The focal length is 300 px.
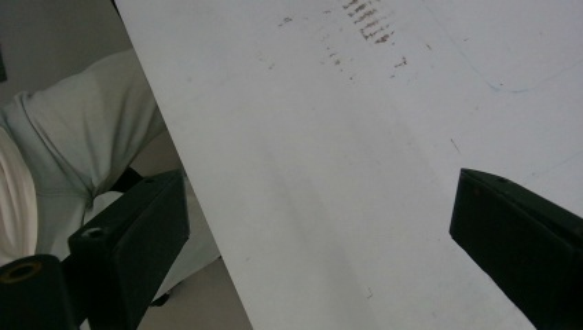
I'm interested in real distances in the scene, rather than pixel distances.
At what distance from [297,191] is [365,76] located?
0.444 ft

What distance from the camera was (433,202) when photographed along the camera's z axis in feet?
0.87

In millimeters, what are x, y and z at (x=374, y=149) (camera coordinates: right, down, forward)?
(80, -16, 281)

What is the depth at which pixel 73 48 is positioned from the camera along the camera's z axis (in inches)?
43.27

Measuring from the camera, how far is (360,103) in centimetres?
29.3

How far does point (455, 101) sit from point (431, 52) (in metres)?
0.06

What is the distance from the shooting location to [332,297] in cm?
25.2

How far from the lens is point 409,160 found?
27.7cm

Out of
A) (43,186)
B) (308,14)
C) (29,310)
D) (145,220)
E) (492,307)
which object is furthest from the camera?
(43,186)

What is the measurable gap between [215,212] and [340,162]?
12.5cm

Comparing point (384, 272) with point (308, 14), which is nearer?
point (384, 272)

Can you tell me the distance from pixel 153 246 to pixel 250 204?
0.20m

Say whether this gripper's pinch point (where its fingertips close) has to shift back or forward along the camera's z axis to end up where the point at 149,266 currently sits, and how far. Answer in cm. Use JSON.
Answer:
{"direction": "back", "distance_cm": 3.9}

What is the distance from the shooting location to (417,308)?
0.25m

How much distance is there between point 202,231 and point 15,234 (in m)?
0.21

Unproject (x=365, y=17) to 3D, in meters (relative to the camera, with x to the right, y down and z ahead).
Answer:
(0.080, -0.159, 0.317)

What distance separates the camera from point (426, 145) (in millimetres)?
279

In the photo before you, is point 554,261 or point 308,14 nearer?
point 554,261

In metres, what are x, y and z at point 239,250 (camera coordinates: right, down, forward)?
(-0.045, 0.076, 0.267)

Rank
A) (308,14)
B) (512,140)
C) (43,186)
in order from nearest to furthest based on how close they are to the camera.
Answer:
(512,140) < (308,14) < (43,186)

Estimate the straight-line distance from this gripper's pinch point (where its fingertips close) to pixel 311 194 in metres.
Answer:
0.16

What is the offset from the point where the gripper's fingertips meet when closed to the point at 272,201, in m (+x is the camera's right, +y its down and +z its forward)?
(-0.025, 0.025, 0.163)

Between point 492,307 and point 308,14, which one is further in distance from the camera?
point 308,14

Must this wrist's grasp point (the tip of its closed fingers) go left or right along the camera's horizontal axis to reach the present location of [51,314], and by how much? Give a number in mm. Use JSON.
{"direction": "left", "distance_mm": 49}

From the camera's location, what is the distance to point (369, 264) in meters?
0.26

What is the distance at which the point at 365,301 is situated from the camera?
0.820 feet

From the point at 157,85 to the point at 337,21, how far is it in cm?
20.3
